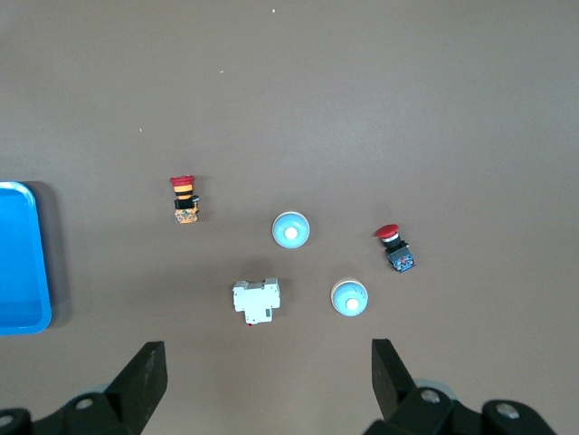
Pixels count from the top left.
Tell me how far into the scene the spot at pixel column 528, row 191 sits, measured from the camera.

60.3 centimetres.

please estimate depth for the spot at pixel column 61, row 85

57.6 centimetres.

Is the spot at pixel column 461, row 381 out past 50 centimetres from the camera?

Yep.

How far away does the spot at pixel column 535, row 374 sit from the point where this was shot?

65.1 centimetres.

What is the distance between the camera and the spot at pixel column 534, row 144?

59.2 centimetres.

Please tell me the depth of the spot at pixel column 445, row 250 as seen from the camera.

61.8 centimetres.

